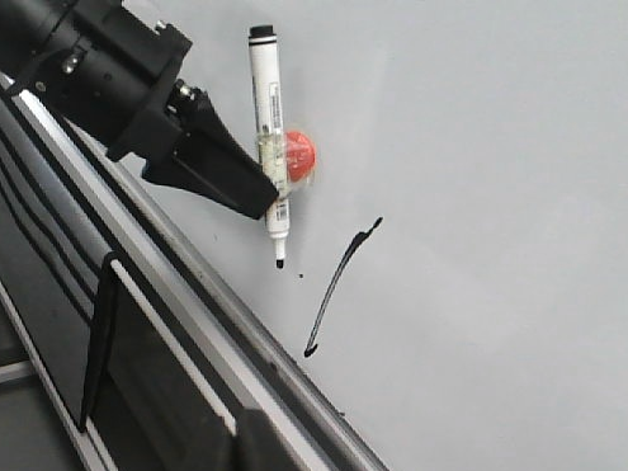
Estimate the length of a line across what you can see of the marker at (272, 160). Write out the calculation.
True size ≈ 14.6 cm
Endpoints: (261, 25), (282, 267)
Size in the image = sqrt((282 - 261)^2 + (267 - 25)^2) = 243 px
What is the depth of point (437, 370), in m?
0.323
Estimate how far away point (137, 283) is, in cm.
61.1
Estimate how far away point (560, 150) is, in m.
0.253
